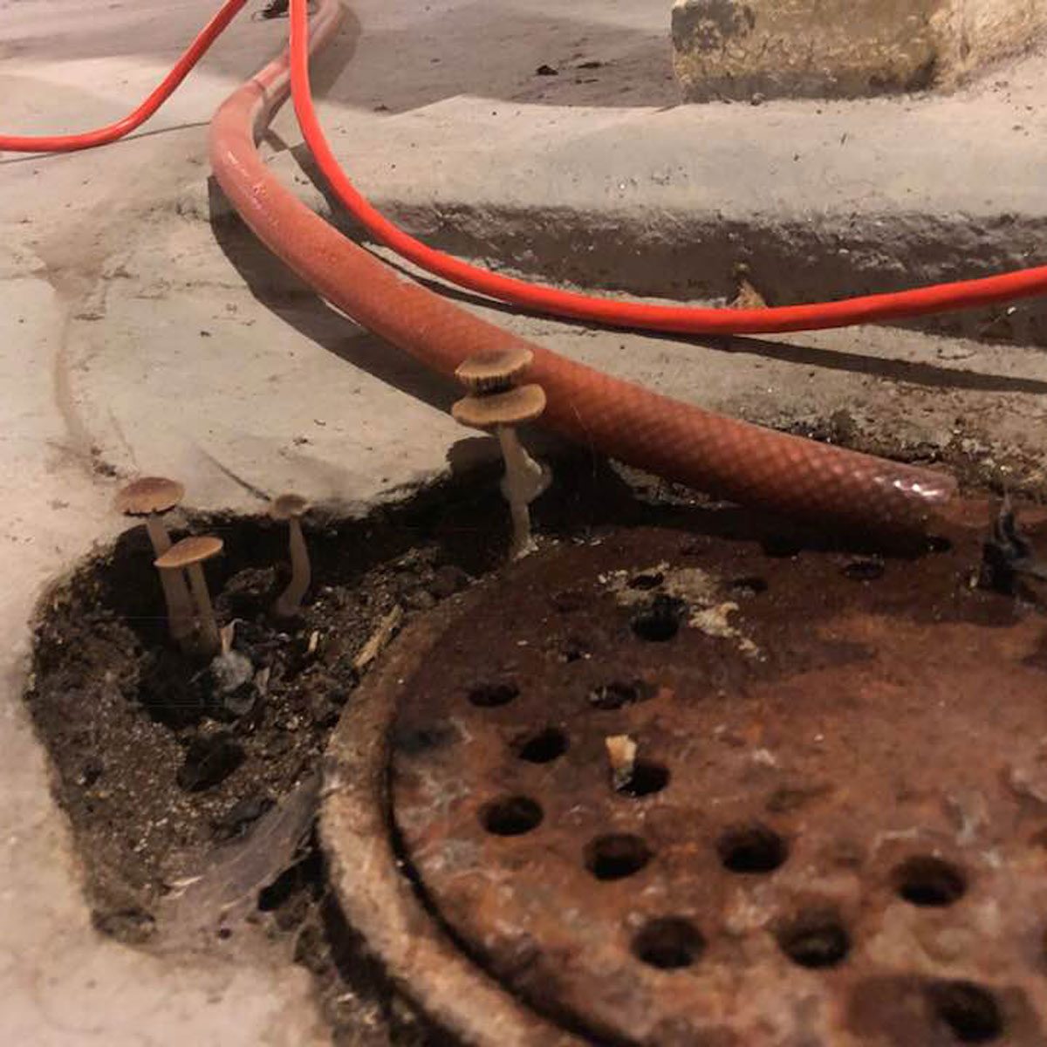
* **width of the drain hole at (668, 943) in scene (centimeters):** 2
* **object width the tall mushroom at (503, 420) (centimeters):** 3
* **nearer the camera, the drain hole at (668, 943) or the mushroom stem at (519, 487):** drain hole
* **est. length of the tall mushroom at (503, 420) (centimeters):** 7
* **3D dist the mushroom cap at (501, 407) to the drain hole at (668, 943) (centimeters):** 21
